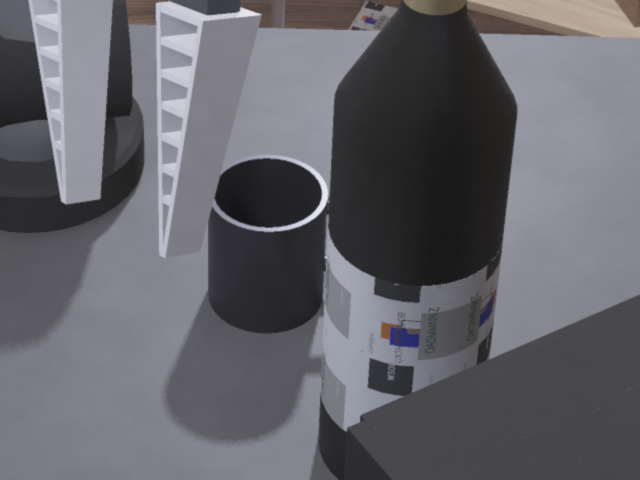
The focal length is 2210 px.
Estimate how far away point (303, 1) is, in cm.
287.0
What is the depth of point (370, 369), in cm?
112.1
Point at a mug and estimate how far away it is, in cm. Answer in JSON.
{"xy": [267, 260], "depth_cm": 123.7}
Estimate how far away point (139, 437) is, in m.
1.208
